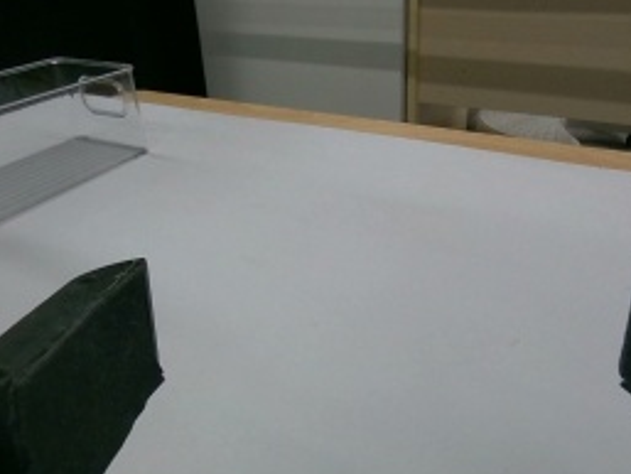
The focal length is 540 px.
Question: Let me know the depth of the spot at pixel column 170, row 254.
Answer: Roughly 32.6 cm.

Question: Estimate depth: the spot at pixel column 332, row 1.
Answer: Roughly 153.3 cm.

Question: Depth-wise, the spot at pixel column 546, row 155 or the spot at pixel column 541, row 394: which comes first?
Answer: The spot at pixel column 541, row 394.

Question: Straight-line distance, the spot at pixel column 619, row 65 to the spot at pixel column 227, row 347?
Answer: Roughly 135.9 cm.

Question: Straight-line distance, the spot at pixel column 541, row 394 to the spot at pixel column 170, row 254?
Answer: Roughly 21.9 cm.

